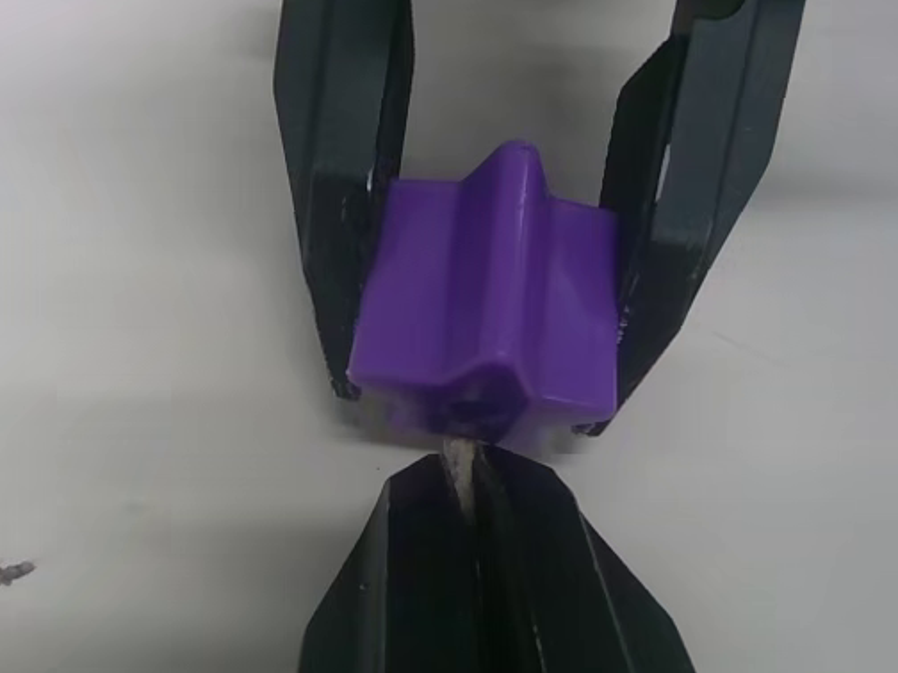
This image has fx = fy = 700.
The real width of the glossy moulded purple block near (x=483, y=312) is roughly 0.031 m.
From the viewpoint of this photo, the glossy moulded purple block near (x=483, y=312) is 0.078 m away.
